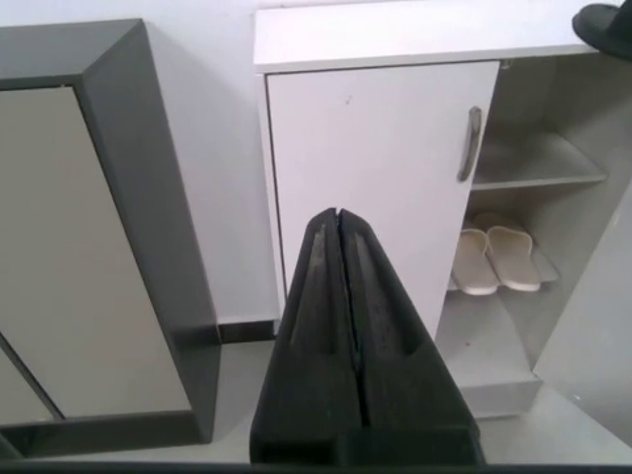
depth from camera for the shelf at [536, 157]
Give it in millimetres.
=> 774
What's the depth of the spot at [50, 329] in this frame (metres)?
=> 0.718
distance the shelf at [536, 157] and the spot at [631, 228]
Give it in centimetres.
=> 18.4
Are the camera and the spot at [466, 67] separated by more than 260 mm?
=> yes
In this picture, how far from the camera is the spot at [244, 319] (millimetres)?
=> 1198
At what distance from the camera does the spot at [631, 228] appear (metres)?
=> 0.674
